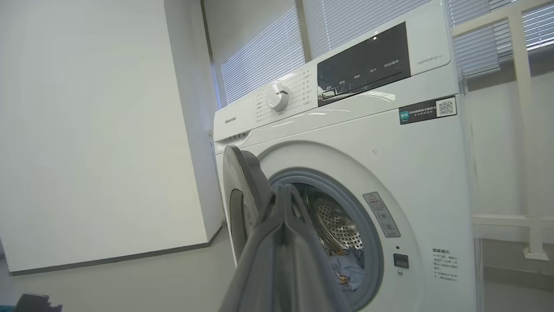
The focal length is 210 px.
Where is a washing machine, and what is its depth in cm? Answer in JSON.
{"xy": [347, 131], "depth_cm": 31.7}
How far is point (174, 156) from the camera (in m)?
1.424
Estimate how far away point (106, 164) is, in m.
1.381
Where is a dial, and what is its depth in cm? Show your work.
Position in the image: (278, 92)
Endpoints: (271, 108), (283, 86)
Size in the image = sqrt((283 - 271)^2 + (108 - 86)^2) = 25 px
True size: about 4.5 cm
Distance = focal length * true size / size in the image = 210 * 4.5 / 25 = 37.8 cm
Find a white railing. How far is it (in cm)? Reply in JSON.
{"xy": [500, 14], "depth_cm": 58.3}
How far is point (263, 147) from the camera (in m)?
0.429
